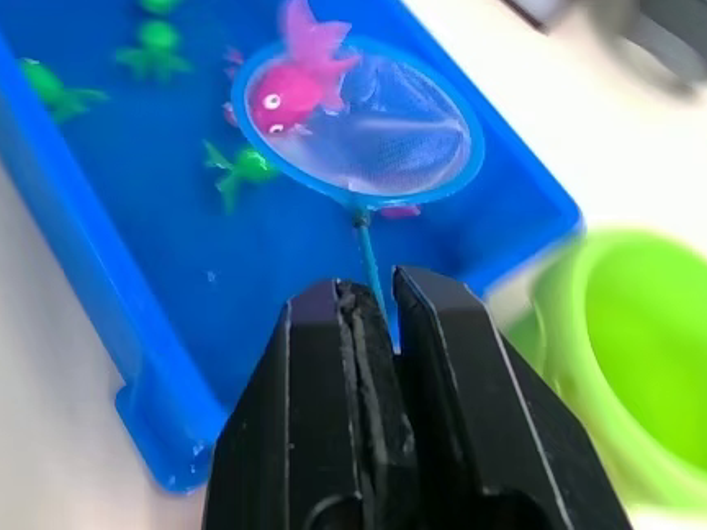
What's the range from the camera to the pink fish seen at x=293, y=89 (centimetres)? Just the number.
19.6
What's the range from the camera to the surface at x=387, y=174 (centimetres)? Just the number.
18.8
What's the range from the camera to the surface at x=683, y=130 (centimetres)? Just the number.
48.2
